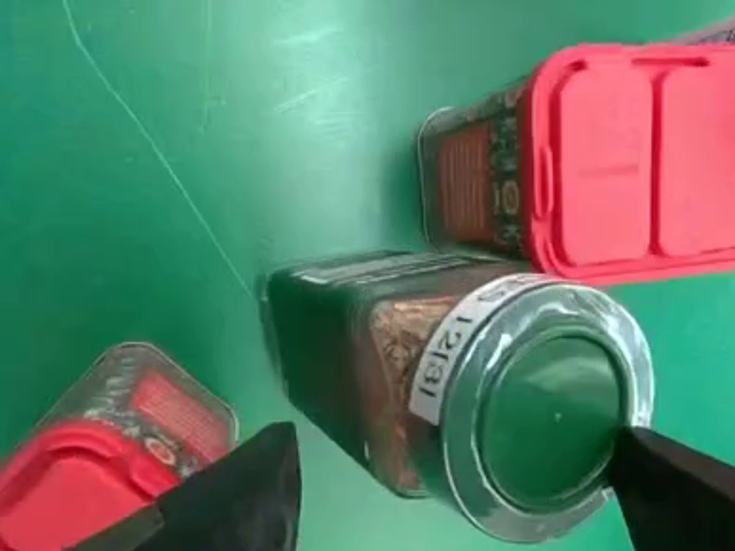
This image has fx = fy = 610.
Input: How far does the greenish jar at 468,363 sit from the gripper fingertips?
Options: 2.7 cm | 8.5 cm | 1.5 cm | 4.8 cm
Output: 2.7 cm
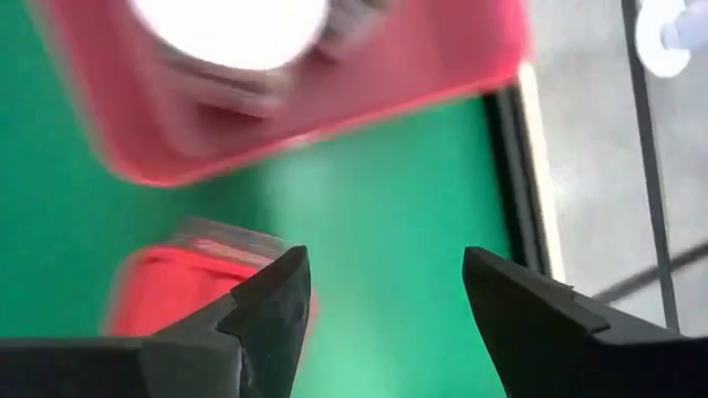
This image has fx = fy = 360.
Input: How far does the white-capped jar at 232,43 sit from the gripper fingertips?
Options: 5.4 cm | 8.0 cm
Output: 8.0 cm
